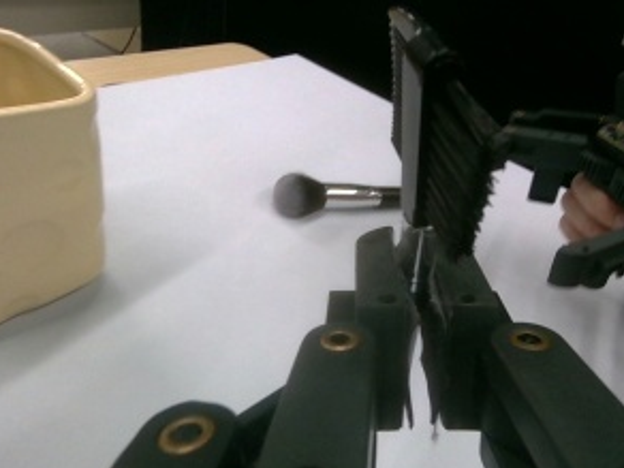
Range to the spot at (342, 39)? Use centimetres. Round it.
113 cm

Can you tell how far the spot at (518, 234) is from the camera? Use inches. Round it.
16 in

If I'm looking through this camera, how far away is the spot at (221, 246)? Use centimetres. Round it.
31 cm

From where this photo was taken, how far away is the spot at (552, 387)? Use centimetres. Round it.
6 cm

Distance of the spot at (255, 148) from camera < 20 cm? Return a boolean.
false

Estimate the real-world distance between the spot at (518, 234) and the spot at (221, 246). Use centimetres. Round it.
26 cm

